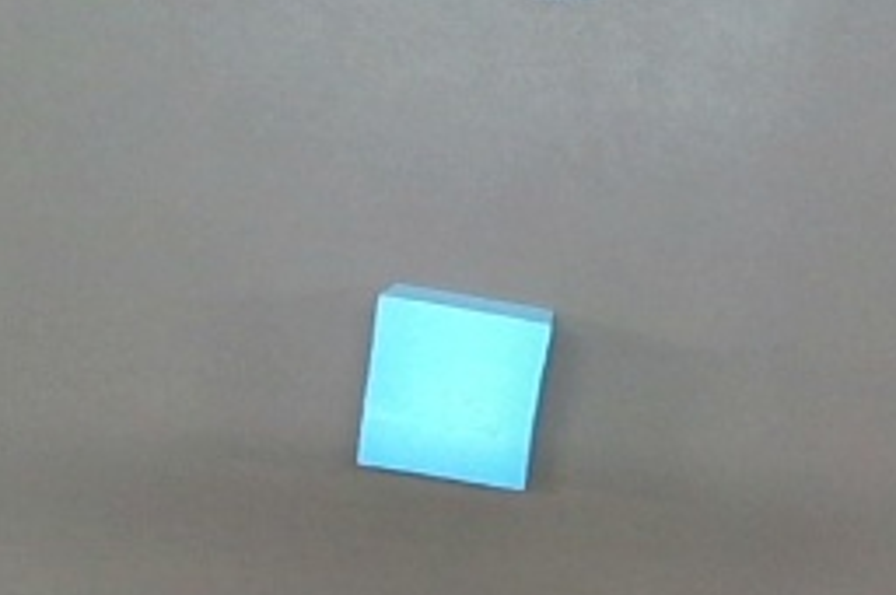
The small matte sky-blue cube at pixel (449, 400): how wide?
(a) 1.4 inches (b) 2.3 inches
(b) 2.3 inches
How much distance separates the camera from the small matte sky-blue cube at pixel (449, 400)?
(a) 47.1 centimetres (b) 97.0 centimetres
(a) 47.1 centimetres
